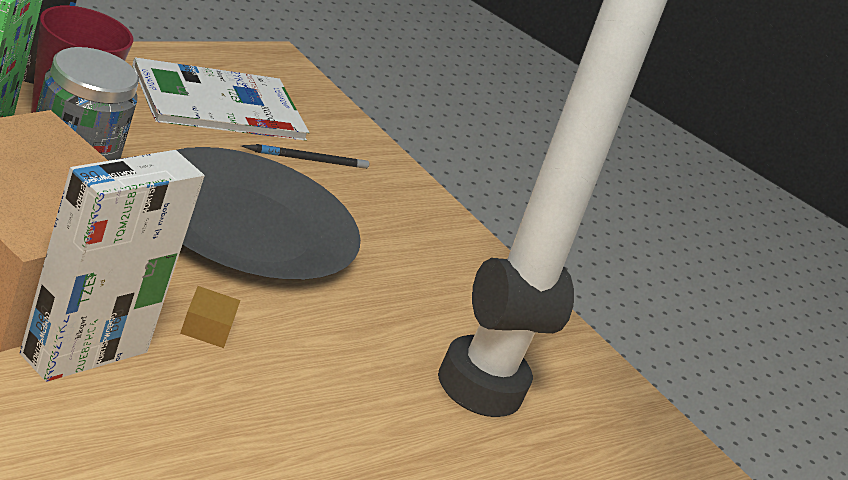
Tell me the distance between the camera and the plate at 267,217. [feet]
The distance from the camera to the plate at 267,217 is 4.8 feet.

Quick one: the pen at 308,155 or the block at 210,316, which is farther out from the camera?
Comparing the block at 210,316 with the pen at 308,155, the object at greater depth is the pen.

Compared to 0.29 feet, is the block at 210,316 wider?
no

what length is the box at 109,262
[feet]
The longest visible dimension of the box at 109,262 is 0.6 feet.

